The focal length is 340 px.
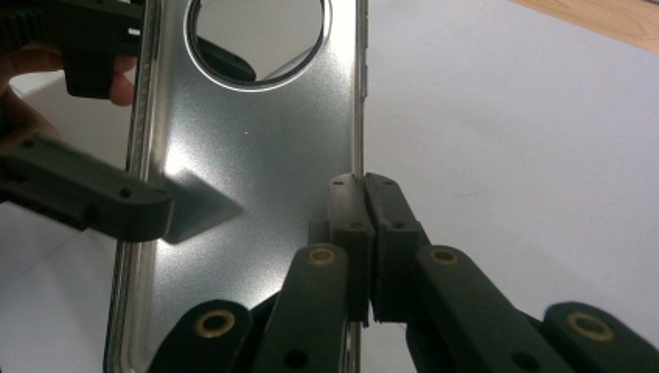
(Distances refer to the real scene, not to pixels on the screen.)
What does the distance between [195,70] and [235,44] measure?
0.567ft

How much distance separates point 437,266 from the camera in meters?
0.07

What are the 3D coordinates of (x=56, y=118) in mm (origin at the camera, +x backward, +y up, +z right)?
(-217, 45, -176)

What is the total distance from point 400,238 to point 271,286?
1.68 inches

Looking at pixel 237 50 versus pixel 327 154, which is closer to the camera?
pixel 327 154

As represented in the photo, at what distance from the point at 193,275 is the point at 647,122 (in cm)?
31.0

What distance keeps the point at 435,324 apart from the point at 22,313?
29.0 cm

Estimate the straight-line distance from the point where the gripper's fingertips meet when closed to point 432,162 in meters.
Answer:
0.15

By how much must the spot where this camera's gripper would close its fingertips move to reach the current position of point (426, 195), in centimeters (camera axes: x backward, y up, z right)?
(-12.1, 0.3, 5.9)

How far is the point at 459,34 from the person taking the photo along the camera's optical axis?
0.31 meters

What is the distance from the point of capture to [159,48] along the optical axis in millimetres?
106

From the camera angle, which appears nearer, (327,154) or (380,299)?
(380,299)

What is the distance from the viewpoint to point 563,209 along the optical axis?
21.5 cm

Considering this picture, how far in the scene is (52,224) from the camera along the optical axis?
263 millimetres

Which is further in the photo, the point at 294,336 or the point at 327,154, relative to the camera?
the point at 327,154

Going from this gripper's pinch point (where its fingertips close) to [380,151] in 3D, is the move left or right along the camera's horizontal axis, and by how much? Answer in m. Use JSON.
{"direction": "right", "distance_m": 0.031}

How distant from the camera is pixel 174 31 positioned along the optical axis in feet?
0.36

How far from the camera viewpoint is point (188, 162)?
0.10m

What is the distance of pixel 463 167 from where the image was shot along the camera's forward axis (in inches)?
9.48

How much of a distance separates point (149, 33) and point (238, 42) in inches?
6.81

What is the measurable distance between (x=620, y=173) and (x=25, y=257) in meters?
0.43

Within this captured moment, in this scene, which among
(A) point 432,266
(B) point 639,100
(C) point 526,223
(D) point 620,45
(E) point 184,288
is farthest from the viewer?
(D) point 620,45

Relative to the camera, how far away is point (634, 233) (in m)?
0.20

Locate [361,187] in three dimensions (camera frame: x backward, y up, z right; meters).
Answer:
(-0.095, 0.000, 0.009)

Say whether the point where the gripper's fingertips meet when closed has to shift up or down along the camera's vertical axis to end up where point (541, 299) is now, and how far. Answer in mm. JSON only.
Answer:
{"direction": "down", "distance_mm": 55}

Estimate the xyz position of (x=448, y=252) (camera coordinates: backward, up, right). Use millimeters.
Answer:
(-72, -14, 26)

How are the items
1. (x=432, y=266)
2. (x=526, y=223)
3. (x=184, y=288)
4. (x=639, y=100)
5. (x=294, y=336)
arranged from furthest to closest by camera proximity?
(x=639, y=100) > (x=526, y=223) > (x=184, y=288) > (x=432, y=266) > (x=294, y=336)
